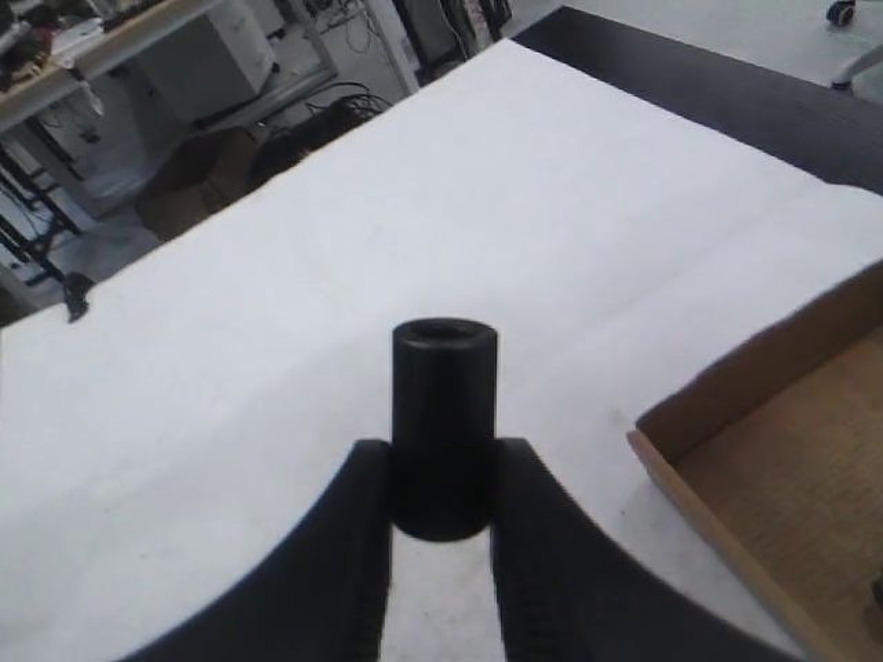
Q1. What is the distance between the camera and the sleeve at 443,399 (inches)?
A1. Around 4 in.

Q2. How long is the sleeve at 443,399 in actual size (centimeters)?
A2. 4 cm.

